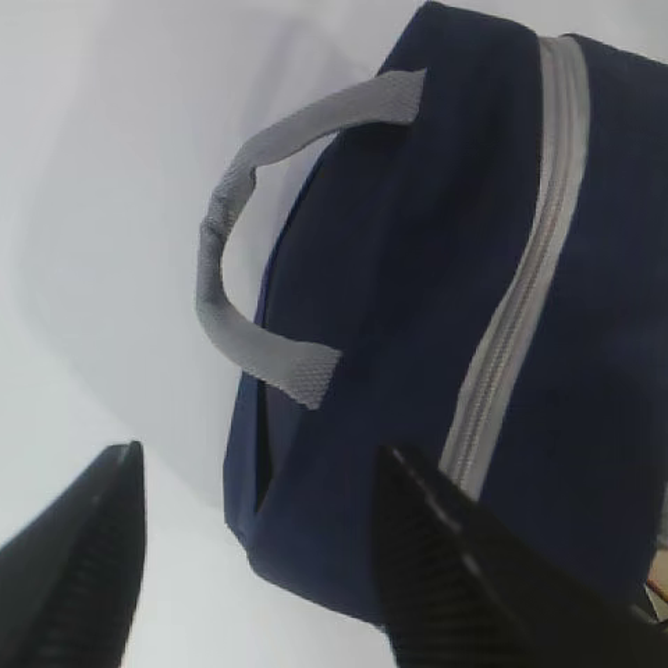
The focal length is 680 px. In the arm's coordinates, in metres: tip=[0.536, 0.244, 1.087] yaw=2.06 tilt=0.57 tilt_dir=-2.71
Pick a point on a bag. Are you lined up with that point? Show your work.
Bag: pixel (476, 305)
Going straight down, the gripper lands at: (232, 465)
Error right in the image ≈ 0.072 m
Error up in the image ≈ 0.052 m
Image right, in the arm's axes = (cos(yaw), sin(yaw)) = (cos(2.06), sin(2.06)) = (-0.470, 0.883)
Image up, in the arm's axes = (-sin(yaw), cos(yaw)) = (-0.883, -0.470)
Move = error right · image right + error up · image up = 0.072 · (-0.470, 0.883) + 0.052 · (-0.883, -0.470) = (-0.080, 0.039) m
Goal = tip + move = (0.536, 0.244) + (-0.080, 0.039) = (0.456, 0.283) m
Length of the move = √((-0.080)² + 0.039²) = 0.089 m
Lined up (within 0.02 m)? 0.089 ≥ 0.02, so no
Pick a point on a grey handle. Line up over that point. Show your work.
Grey handle: pixel (297, 368)
Going straight down, the gripper lands at: (232, 465)
Error right in the image ≈ 0.018 m
Error up in the image ≈ 0.034 m
Image right, in the arm's axes = (cos(yaw), sin(yaw)) = (cos(2.06), sin(2.06)) = (-0.470, 0.883)
Image up, in the arm's axes = (-sin(yaw), cos(yaw)) = (-0.883, -0.470)
Move = error right · image right + error up · image up = 0.018 · (-0.470, 0.883) + 0.034 · (-0.883, -0.470) = (-0.038, 0.000) m
Goal = tip + move = (0.536, 0.244) + (-0.038, 0.000) = (0.498, 0.244) m
Length of the move = √((-0.038)² + 0.000²) = 0.038 m
Lined up before the move (within 0.02 m)? 0.038 ≥ 0.02, so no
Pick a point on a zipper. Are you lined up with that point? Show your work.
Zipper: pixel (498, 358)
Going straight down, the gripper lands at: (232, 465)
Error right in the image ≈ 0.078 m
Error up in the image ≈ 0.036 m
Image right, in the arm's axes = (cos(yaw), sin(yaw)) = (cos(2.06), sin(2.06)) = (-0.470, 0.883)
Image up, in the arm's axes = (-sin(yaw), cos(yaw)) = (-0.883, -0.470)
Move = error right · image right + error up · image up = 0.078 · (-0.470, 0.883) + 0.036 · (-0.883, -0.470) = (-0.068, 0.052) m
Goal = tip + move = (0.536, 0.244) + (-0.068, 0.052) = (0.468, 0.296) m
Length of the move = √((-0.068)² + 0.052²) = 0.086 m
Lined up (within 0.02 m)? 0.086 ≥ 0.02, so no
